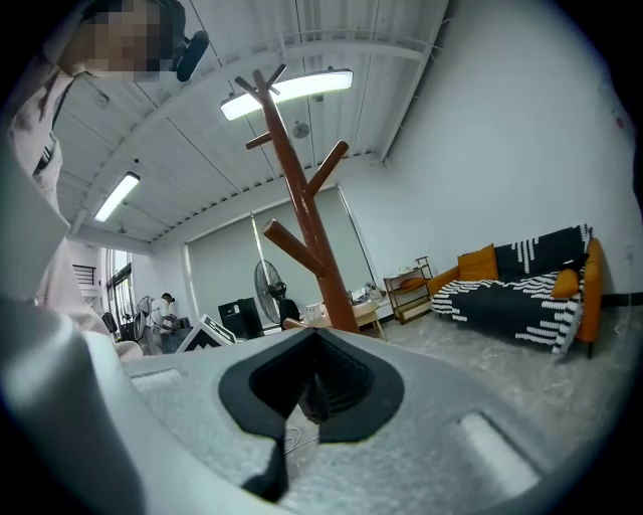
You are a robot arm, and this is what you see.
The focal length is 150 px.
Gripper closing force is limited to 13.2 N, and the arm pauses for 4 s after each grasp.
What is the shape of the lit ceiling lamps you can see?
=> They are long and roughly rectangular.
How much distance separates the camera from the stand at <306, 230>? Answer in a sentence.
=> The depth is 0.20 meters.
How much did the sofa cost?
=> I can't tell from the photo.
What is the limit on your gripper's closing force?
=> 13.2 N
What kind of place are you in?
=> You are in a large indoor room with white walls and a high, pale ceiling.
